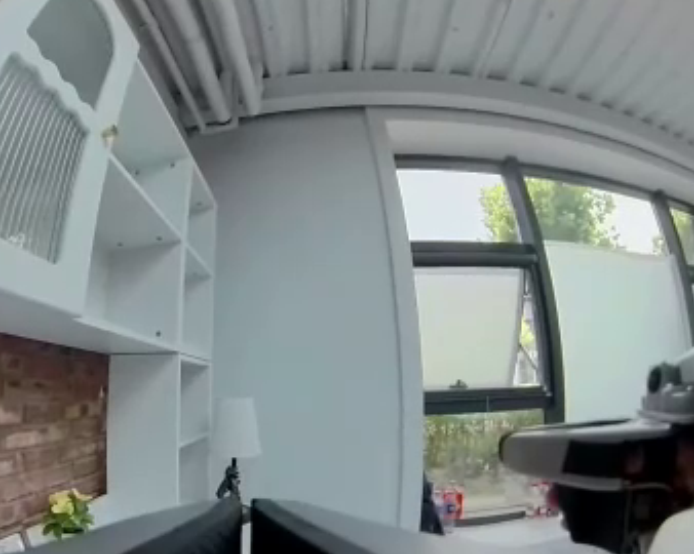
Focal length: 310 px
Query: What's the z-distance of the surface at (341,181) from the camera? I need it in metres. Digits only.
Result: 1.71
Query: What's the camera's distance to the surface at (491,97)? I need it in metres. Digits only.
Result: 1.97
Query: Which is closer to the camera if you compare the surface at (358,341) and the surface at (438,206)?
Result: surface at (358,341)
Query: The surface at (274,93) is how far from the camera? I need it in metres. Digits only.
Result: 1.79
Query: Where along the depth axis is the surface at (311,93), counting from the camera? I need it in metres. Digits only.
Result: 1.81
Query: Could you estimate how far the surface at (255,146) is from the camera? I need it in metres. Digits only.
Result: 1.76
Query: The surface at (358,341) is how far from the surface at (274,93)? I need it in metres. Digits only.
Result: 1.52
